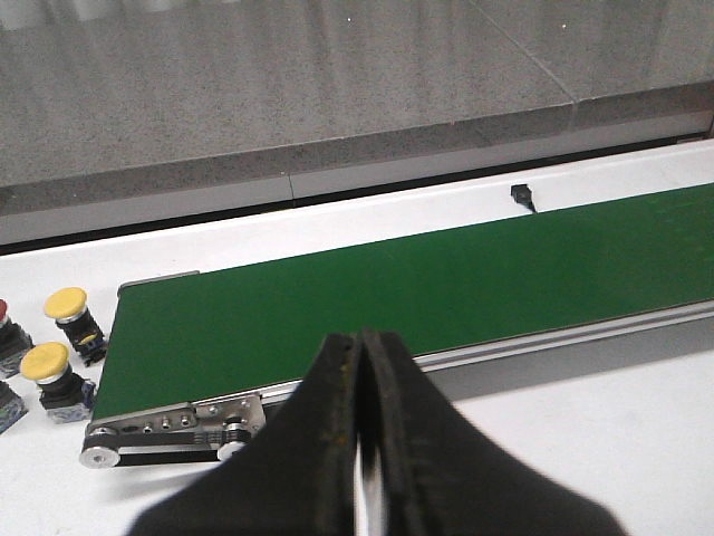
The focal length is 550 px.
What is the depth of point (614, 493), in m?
0.41
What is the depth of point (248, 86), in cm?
80.3
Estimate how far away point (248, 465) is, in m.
0.07
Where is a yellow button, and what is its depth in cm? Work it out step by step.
Pixel: (65, 304)
Edges: (45, 307), (86, 298)
Apparent size = √((86 − 45)² + (307 − 298)²) = 42 px
True size ≈ 3.7 cm
Distance from the camera = focal length × true size ÷ apparent size = 550 × 3.7 ÷ 42 = 48.5 cm
